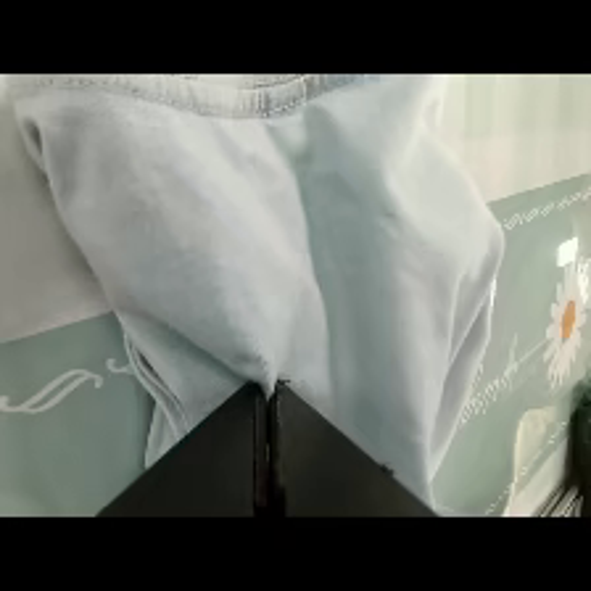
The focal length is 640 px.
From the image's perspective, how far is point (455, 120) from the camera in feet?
1.140

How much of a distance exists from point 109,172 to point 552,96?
38.8 cm

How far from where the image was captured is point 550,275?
0.510 meters

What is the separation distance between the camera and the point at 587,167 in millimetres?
536

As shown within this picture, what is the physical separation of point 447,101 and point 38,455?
10.65 inches

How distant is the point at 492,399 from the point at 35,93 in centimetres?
38.8

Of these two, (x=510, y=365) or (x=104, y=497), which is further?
(x=510, y=365)

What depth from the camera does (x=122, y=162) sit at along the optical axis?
0.173 metres

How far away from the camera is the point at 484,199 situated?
1.279ft

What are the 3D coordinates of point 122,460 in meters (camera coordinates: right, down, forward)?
(-0.050, 0.051, 0.208)

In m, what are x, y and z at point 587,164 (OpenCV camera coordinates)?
(0.263, -0.119, 0.534)

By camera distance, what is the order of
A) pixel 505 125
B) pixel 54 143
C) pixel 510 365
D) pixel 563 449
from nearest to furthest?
pixel 54 143
pixel 505 125
pixel 510 365
pixel 563 449

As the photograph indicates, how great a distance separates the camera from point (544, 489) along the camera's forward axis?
0.603m

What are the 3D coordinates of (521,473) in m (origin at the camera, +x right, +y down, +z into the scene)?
(0.210, 0.143, 0.540)

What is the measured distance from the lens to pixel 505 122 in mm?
398

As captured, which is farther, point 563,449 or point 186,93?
point 563,449

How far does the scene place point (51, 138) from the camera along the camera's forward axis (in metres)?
0.166

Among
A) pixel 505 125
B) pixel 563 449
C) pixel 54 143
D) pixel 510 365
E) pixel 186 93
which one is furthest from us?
pixel 563 449

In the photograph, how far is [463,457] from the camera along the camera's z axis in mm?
435

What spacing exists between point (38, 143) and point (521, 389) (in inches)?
17.24

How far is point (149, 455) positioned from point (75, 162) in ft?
0.329
